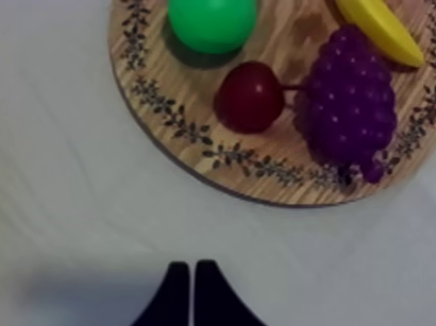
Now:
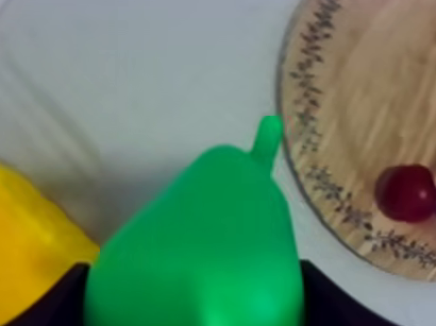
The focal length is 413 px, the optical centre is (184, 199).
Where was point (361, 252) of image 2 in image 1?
[199, 170]
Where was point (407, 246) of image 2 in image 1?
[260, 162]
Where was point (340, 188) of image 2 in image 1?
[171, 101]
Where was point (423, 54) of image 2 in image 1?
out of view
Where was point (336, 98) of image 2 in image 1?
[166, 16]
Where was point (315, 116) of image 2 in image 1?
[143, 34]
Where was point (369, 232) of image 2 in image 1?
[208, 146]
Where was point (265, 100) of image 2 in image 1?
[97, 29]
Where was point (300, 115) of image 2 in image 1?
[128, 34]
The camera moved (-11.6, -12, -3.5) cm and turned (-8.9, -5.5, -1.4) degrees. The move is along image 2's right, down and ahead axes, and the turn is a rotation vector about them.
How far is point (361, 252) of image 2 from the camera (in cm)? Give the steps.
In image 1: (199, 170)
Lens distortion: too large to triangulate
Depth by eye ≈ 34.7 cm
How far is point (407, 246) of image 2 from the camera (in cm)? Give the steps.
In image 1: (260, 162)
Lens distortion: too large to triangulate
Depth by eye ≈ 34.1 cm
